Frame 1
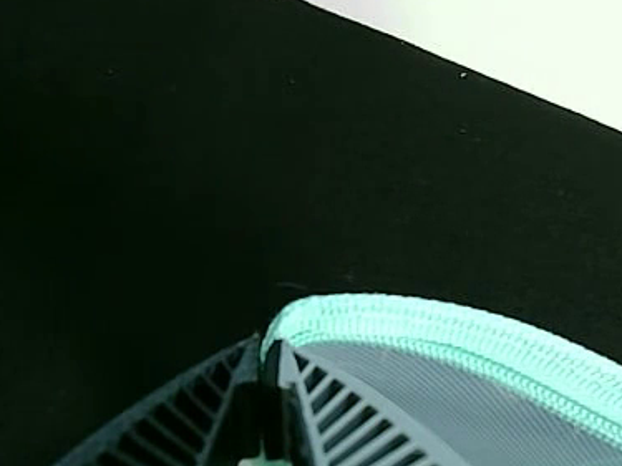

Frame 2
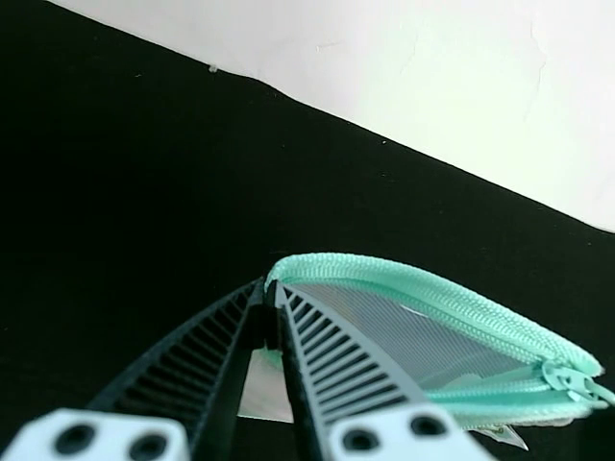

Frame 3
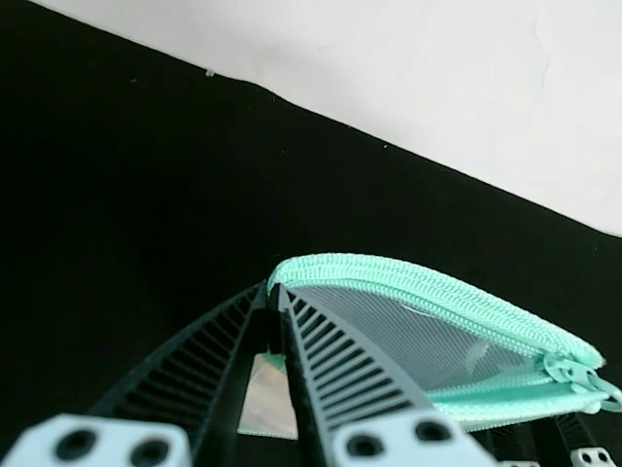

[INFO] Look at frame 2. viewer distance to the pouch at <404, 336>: 6.9 in
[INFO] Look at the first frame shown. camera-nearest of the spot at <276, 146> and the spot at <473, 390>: The spot at <473, 390>
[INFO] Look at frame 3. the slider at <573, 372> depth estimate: 6.2 in
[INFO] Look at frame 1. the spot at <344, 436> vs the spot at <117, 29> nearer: The spot at <344, 436>
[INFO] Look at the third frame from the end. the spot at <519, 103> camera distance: 10.4 in
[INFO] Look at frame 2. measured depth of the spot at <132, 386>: 3.5 in
